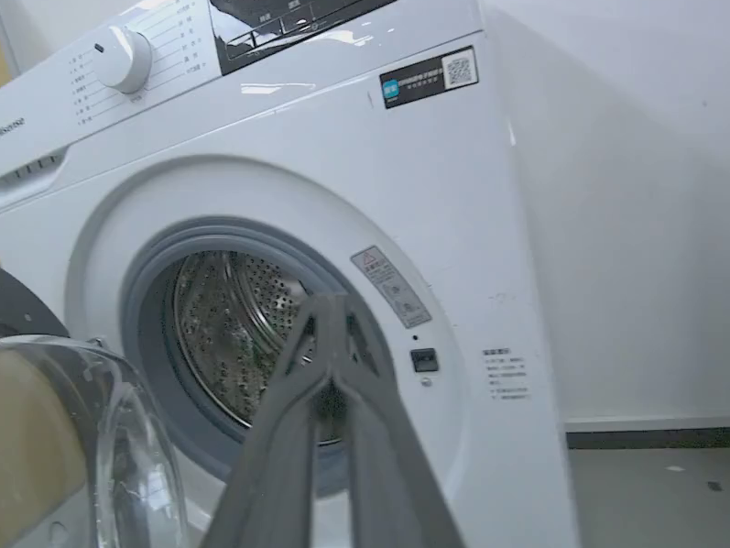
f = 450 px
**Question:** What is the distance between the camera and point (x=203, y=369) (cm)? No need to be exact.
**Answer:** 61 cm

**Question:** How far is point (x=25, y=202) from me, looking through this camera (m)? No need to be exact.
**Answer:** 0.49 m

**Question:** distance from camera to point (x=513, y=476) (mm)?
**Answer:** 399 mm

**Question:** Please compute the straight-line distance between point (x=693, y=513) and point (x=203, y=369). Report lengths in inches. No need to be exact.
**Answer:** 31 in

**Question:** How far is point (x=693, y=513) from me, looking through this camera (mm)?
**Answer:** 738 mm

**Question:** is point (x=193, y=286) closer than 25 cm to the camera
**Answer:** No

